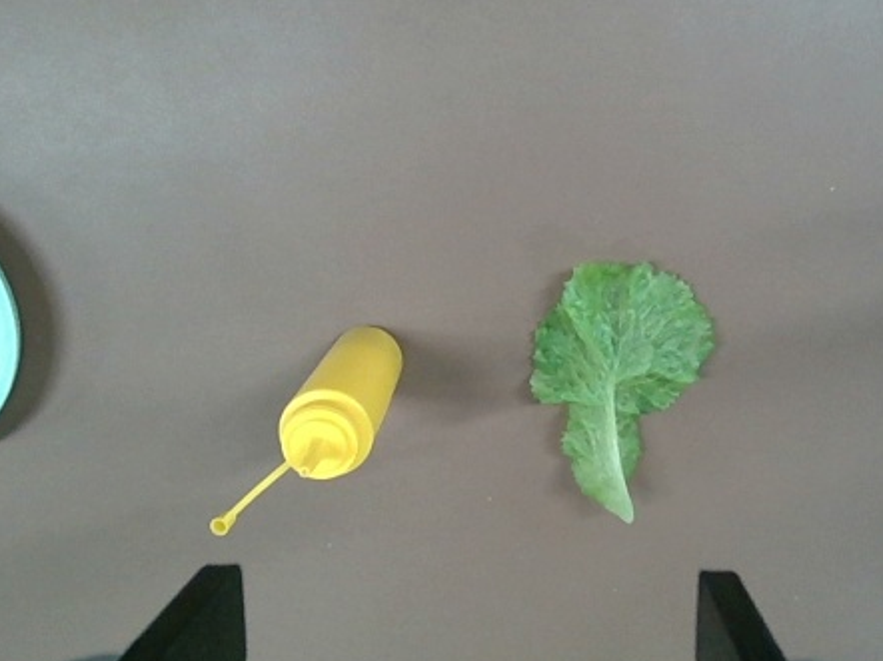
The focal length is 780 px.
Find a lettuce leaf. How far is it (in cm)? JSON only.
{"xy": [616, 366], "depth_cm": 50.7}
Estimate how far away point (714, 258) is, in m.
0.517
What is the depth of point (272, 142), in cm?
49.4
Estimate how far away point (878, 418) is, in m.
0.545
